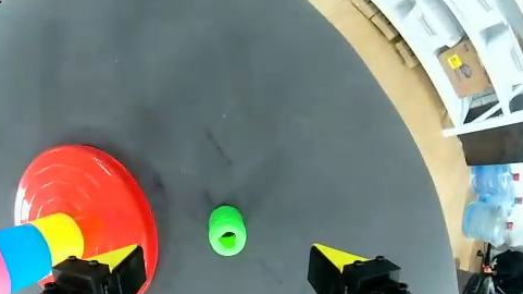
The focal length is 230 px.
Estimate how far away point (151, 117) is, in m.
0.19
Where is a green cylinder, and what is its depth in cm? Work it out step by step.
Position in the image: (227, 229)
Opposite edges: (209, 231), (245, 231)
Apparent span = 245 - 209 = 36 px
True span ≈ 2.3 cm
Distance from the camera = focal length * true span / apparent span = 230 * 2.3 / 36 = 14.7 cm
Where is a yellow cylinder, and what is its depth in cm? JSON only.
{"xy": [60, 230], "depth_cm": 14.3}
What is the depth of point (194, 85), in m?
0.19
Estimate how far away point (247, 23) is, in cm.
19.6
